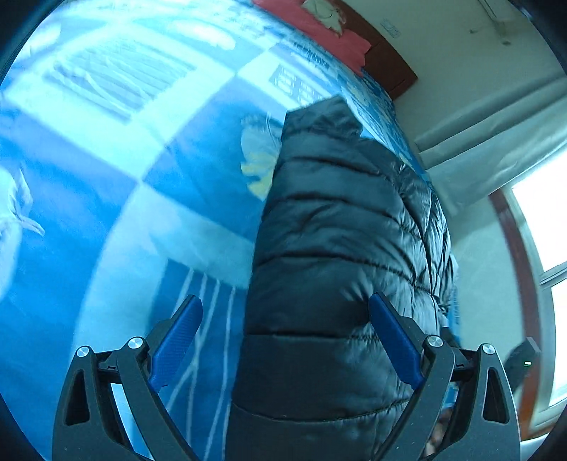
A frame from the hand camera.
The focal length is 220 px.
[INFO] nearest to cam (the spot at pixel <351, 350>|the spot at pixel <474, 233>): The spot at pixel <351, 350>
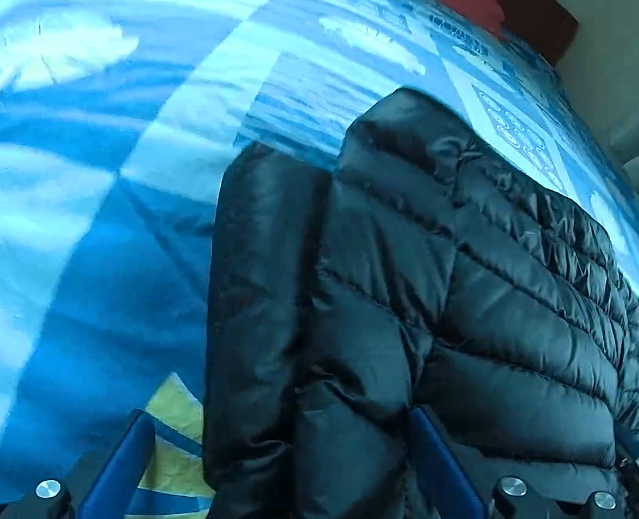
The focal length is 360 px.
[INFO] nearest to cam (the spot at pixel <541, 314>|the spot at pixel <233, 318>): The spot at pixel <233, 318>
